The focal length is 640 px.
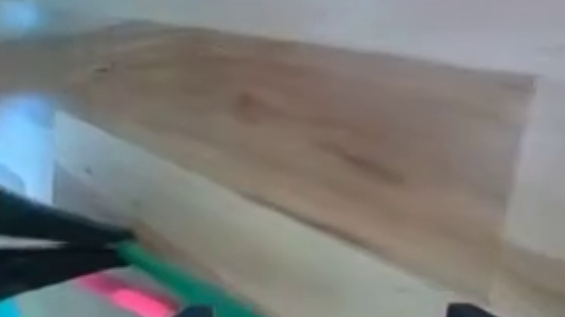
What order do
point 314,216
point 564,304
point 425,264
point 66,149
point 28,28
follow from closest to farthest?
point 564,304
point 425,264
point 314,216
point 66,149
point 28,28

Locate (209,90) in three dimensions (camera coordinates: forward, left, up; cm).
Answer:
(19.8, 2.2, 2.0)

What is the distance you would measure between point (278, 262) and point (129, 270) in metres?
0.089

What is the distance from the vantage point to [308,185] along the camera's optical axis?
16.3 centimetres

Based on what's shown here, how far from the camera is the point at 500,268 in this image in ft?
0.394

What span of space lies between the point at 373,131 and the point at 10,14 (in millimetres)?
270

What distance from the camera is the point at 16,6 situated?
0.341 meters

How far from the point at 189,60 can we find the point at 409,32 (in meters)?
0.089

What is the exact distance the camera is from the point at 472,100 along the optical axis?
0.411ft

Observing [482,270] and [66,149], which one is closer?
[482,270]

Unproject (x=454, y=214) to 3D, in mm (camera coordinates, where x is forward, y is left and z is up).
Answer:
(128, -34, -11)

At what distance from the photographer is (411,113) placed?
0.137 m

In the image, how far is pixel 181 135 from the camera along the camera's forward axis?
8.31 inches

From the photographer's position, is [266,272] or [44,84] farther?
[44,84]

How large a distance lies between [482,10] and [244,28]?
7.7 centimetres

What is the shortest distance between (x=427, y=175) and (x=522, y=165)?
0.85 inches

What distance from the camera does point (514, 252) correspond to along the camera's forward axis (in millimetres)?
118

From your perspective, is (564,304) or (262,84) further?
(262,84)

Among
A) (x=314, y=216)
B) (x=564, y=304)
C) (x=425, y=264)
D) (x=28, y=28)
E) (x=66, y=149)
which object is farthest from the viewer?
(x=28, y=28)

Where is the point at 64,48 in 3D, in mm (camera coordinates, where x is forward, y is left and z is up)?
(291, 97, 48)

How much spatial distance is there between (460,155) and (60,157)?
218 mm

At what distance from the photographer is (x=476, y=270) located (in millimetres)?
124

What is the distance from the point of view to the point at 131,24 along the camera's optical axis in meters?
0.238
